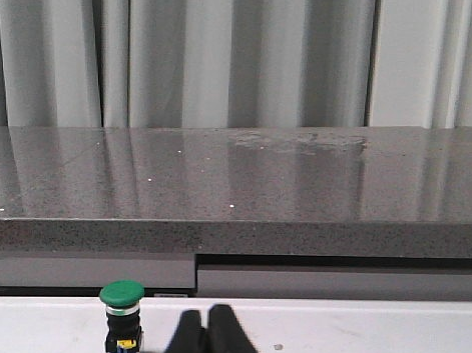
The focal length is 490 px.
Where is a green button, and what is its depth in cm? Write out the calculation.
Pixel: (122, 292)
Edge pixels: (99, 294), (143, 294)
Size in pixels = 143 - 99 = 44 px
Physical size ≈ 3.8 cm
Distance = focal length · physical size / size in pixels = 490 · 3.8 / 44 = 42.3 cm
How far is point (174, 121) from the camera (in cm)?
116.1
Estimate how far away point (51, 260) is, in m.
0.57
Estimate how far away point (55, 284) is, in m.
0.58
